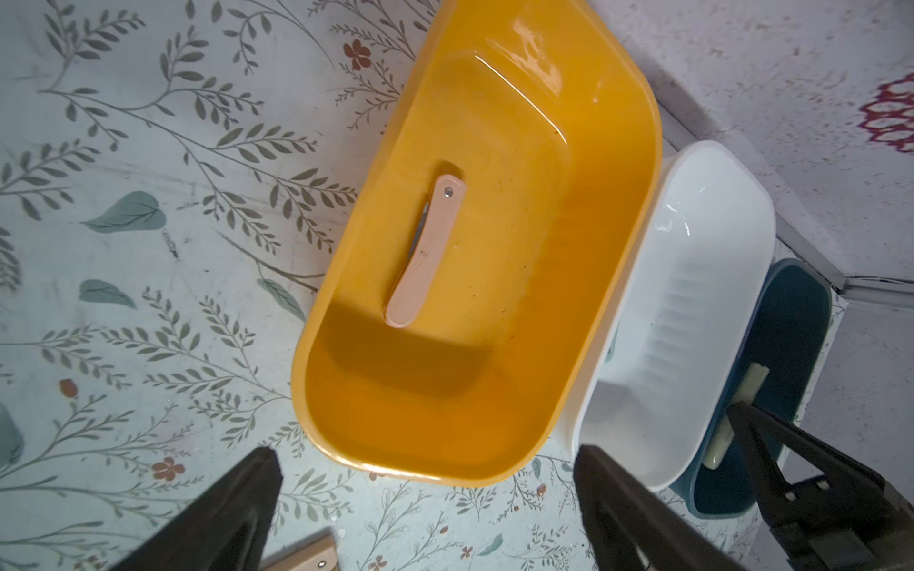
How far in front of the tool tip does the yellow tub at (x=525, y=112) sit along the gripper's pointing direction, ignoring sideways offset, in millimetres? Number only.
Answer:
180
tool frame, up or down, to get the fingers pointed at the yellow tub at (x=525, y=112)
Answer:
up
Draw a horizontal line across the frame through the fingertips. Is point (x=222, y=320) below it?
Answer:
no
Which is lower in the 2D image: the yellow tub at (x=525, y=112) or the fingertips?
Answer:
the fingertips
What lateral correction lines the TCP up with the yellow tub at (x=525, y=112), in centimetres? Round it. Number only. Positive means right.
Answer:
6
